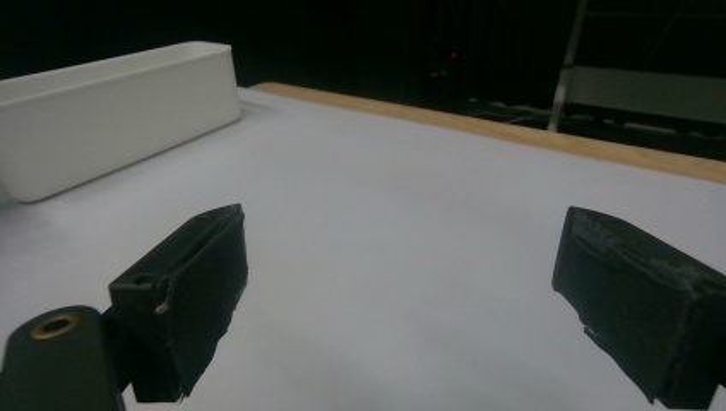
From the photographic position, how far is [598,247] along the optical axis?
7.6 centimetres

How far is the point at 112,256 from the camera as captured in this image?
0.286 m

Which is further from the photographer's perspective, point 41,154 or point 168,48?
point 168,48

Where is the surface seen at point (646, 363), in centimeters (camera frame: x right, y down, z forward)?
(5.1, 2.9, 6.7)

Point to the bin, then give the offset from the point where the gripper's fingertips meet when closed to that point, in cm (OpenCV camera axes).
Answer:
[120,112], offset (-26.0, -10.3, 27.1)

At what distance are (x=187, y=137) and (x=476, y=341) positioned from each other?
0.406m

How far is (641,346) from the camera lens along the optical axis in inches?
2.66

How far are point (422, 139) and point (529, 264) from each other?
0.708 ft

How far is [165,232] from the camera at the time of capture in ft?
1.008

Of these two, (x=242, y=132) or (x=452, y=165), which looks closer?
(x=452, y=165)

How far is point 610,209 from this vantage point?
0.298 metres

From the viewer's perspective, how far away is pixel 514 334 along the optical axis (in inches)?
8.17

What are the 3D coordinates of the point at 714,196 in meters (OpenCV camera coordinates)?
(0.290, -0.007, 0.305)

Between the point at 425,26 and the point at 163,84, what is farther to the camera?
the point at 425,26

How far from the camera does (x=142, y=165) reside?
41.3 centimetres

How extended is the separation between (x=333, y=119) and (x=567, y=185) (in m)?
0.294

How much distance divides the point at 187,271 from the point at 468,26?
6.136 ft

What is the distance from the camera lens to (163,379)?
0.064 m
